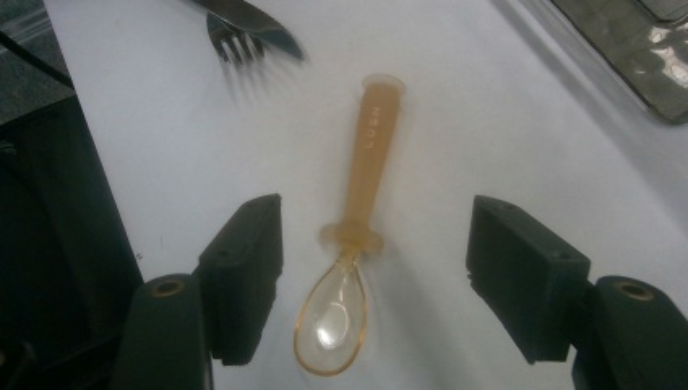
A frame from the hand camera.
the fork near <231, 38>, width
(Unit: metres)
about 0.018 m
